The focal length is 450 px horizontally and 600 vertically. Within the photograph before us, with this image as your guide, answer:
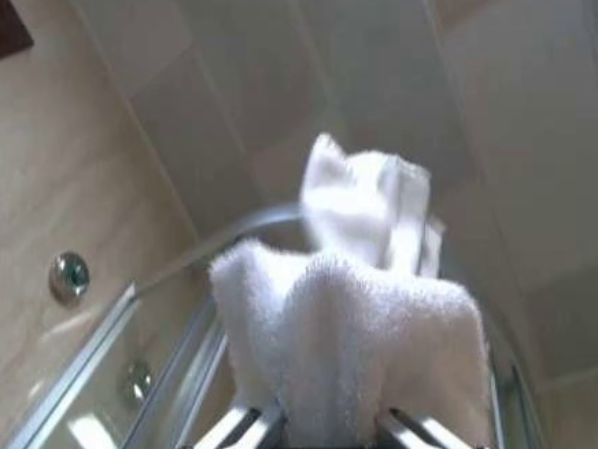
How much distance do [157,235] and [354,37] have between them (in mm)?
702

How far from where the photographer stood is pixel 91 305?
1075mm

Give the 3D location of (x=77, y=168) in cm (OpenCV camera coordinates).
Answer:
(-56.7, -10.8, 115.2)

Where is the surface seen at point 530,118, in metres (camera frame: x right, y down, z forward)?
(0.583, -0.199, 1.136)

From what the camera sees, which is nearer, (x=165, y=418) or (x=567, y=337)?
(x=165, y=418)

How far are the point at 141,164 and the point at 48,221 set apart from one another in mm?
359

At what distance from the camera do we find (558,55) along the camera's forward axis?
1.076 meters

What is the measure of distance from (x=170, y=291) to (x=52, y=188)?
0.334m

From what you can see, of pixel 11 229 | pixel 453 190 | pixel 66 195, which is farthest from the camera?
pixel 453 190

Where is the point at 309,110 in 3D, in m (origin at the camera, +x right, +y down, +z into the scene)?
(0.031, -0.235, 1.249)

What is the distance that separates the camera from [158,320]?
1146mm

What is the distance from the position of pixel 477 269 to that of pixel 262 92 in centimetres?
72.8

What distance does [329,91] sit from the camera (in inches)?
47.98

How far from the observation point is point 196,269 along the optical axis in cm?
106.8

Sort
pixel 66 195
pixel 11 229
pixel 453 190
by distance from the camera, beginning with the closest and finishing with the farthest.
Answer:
1. pixel 11 229
2. pixel 66 195
3. pixel 453 190

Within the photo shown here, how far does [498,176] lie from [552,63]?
236 mm

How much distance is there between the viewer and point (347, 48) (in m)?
1.171

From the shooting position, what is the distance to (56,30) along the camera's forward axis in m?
1.220

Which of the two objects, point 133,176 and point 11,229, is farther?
point 133,176

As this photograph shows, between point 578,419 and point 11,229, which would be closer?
point 11,229

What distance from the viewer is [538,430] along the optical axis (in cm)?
90.1

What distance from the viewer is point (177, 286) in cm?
110.9

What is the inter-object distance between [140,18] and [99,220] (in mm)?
442
